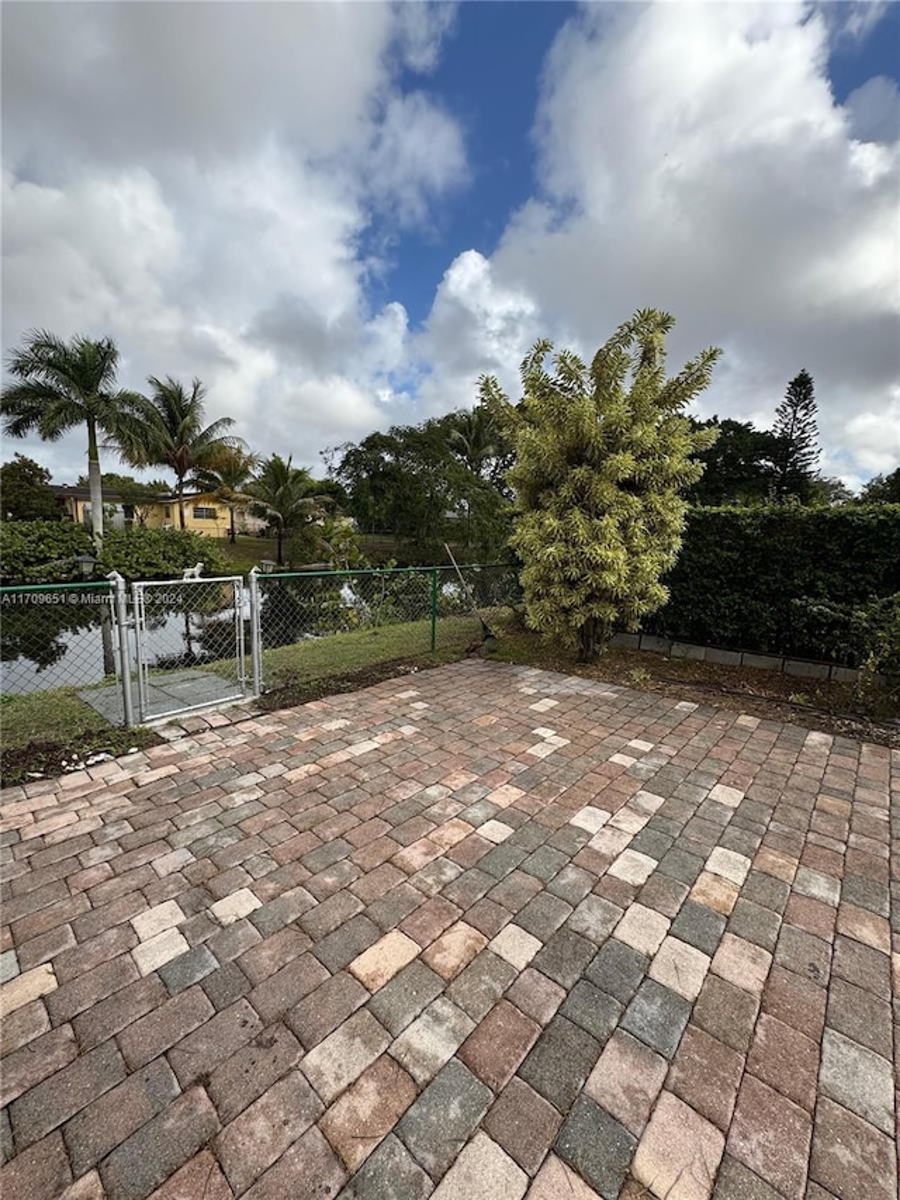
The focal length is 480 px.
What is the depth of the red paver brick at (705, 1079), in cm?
129.8
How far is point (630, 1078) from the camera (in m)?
1.280
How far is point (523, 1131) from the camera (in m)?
1.177
